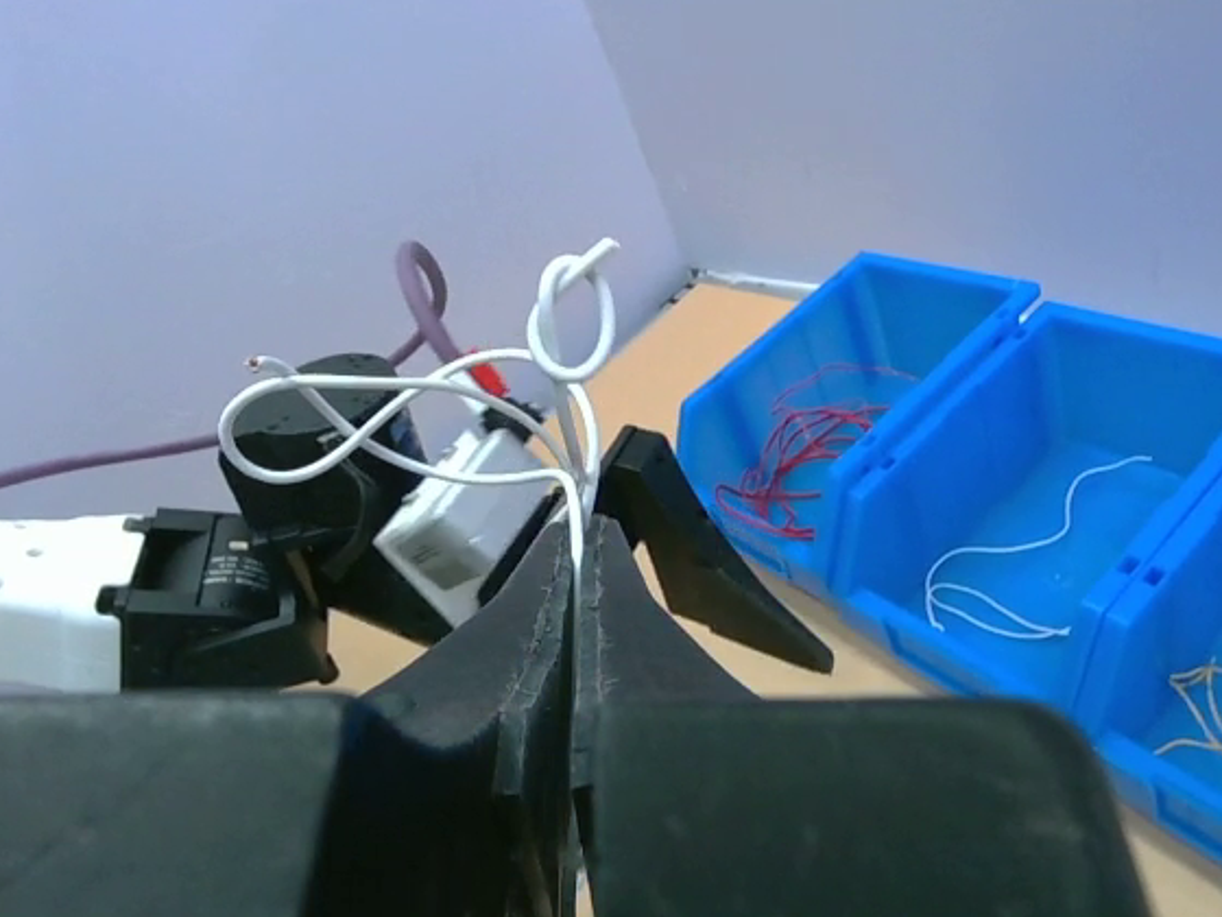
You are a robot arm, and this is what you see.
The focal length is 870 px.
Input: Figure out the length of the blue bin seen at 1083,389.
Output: 24.9 centimeters.
